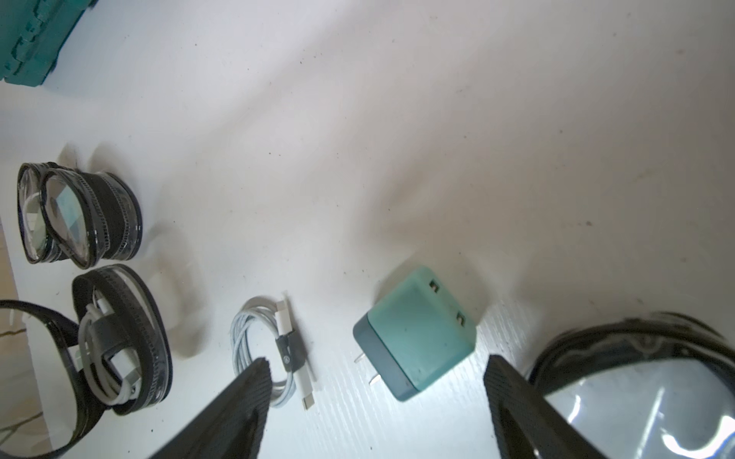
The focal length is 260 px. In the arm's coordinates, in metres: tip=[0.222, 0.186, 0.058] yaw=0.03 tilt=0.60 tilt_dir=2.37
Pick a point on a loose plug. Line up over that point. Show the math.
Loose plug: at (415, 332)
Going straight down, the gripper lands at: (401, 337)
Error right in the image: about 0.006 m
Error up in the image: about 0.004 m
Image right, in the arm's axes = (cos(yaw), sin(yaw)) = (cos(0.03), sin(0.03)) = (1.000, 0.030)
Image up, in the arm's axes = (-sin(yaw), cos(yaw)) = (-0.030, 1.000)
Move = error right * image right + error up * image up = 0.006 * (1.000, 0.030) + 0.004 * (-0.030, 1.000) = (0.006, 0.004) m
New position = tip + move = (0.222, 0.186) + (0.006, 0.004) = (0.228, 0.190) m
Length of the move = sqrt(0.006^2 + 0.004^2) = 0.007 m
Lined up already (within 0.02 m)? 0.007 < 0.02, so yes
